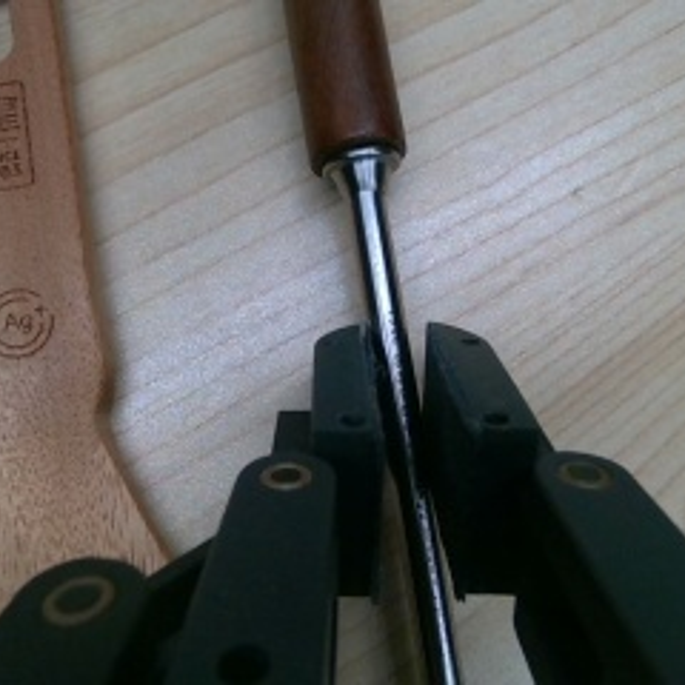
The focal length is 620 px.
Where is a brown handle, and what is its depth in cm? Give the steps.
Pixel: (363, 121)
Opposite edges: (297, 88), (390, 72)
Apparent span = √((390 - 297)² + (88 - 72)²) = 94 px
Real span ≈ 1.4 cm
Distance = focal length × real span / apparent span = 620 × 1.4 / 94 = 9.2 cm
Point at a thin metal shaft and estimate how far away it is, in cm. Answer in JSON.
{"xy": [358, 172], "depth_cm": 9.2}
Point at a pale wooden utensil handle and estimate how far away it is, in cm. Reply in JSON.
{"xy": [55, 512], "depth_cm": 10.1}
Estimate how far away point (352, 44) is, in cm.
9.2
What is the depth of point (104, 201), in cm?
11.6
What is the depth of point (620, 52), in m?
0.128
